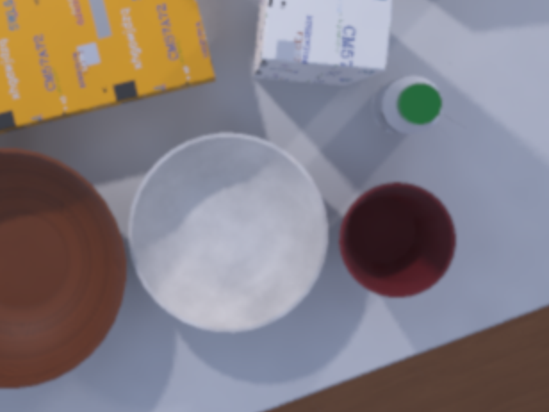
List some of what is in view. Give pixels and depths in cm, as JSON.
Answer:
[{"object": "bottle", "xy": [407, 106], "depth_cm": 70.9}, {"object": "bowl", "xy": [229, 232], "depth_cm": 80.0}]

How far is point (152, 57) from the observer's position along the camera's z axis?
0.73 metres

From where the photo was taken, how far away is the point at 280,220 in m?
0.80

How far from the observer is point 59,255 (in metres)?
0.80

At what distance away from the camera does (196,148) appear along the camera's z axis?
766 millimetres

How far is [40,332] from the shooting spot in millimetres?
790

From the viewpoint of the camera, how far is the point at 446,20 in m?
0.80

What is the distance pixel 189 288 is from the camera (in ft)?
2.59
